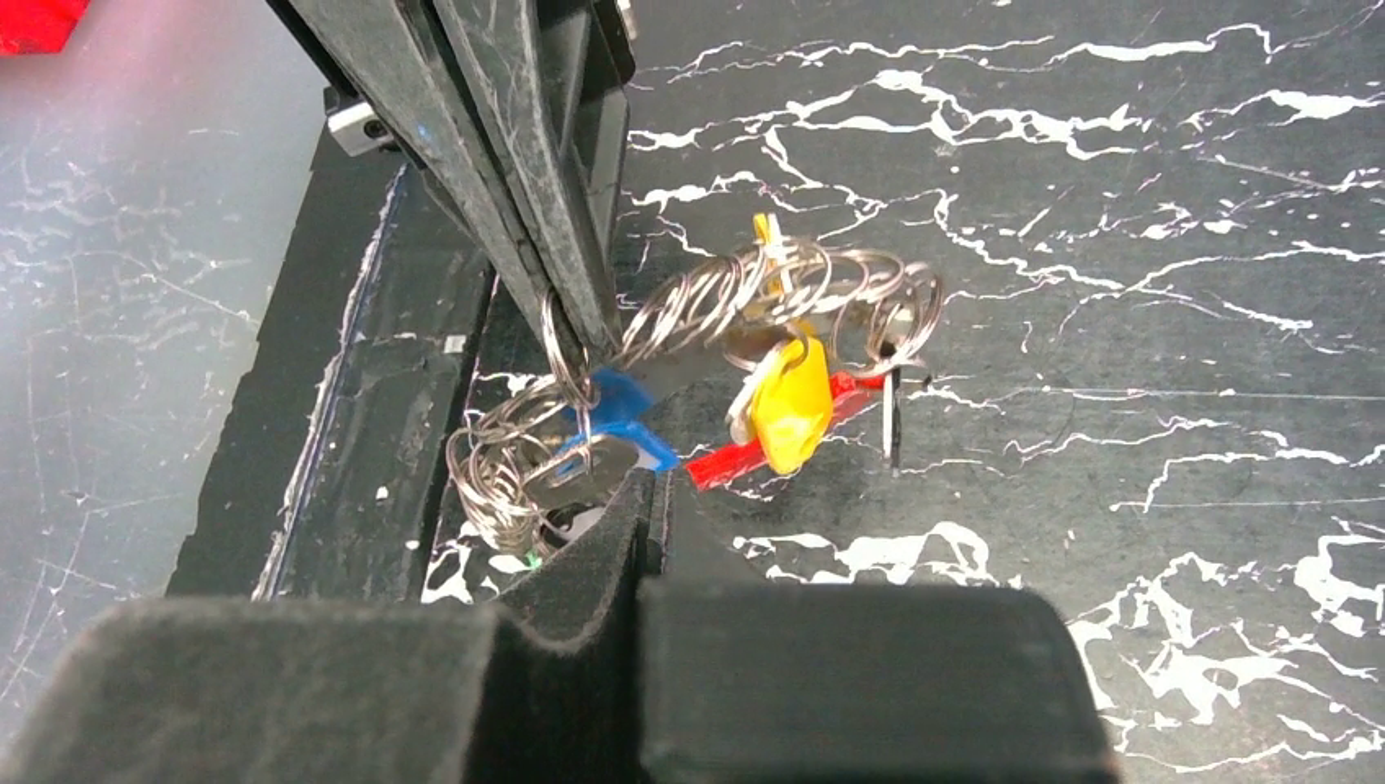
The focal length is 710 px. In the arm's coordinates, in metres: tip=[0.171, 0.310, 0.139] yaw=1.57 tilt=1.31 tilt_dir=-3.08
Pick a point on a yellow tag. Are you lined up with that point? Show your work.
Yellow tag: at (791, 404)
Spot straight below the gripper: (741, 584)
Offset right in the picture ~ 0.029 m
Offset up in the picture ~ 0.018 m
Picture right, in the arm's axes = (cos(yaw), sin(yaw)) = (cos(1.57), sin(1.57)) = (0.001, 1.000)
Picture up, in the arm's axes = (-sin(yaw), cos(yaw)) = (-1.000, 0.001)
Move = offset right * picture right + offset up * picture up = 0.029 * (0.001, 1.000) + 0.018 * (-1.000, 0.001) = (-0.018, 0.029) m
New position = tip + move = (0.171, 0.310) + (-0.018, 0.029) = (0.153, 0.339) m
Distance to move = sqrt((-0.018)**2 + 0.029**2) = 0.034 m
Lined up (within 0.02 m)? 0.034 >= 0.02, so no
